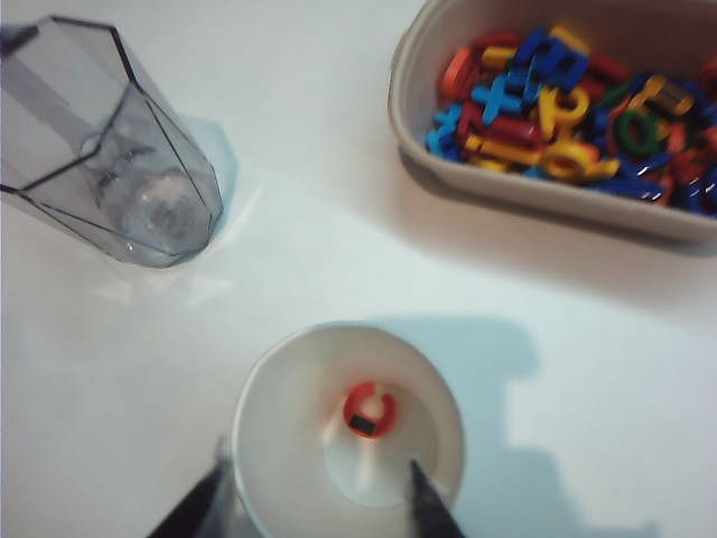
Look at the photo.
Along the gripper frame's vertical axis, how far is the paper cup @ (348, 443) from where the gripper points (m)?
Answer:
down 0.108
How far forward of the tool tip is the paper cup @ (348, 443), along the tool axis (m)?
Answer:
0.094
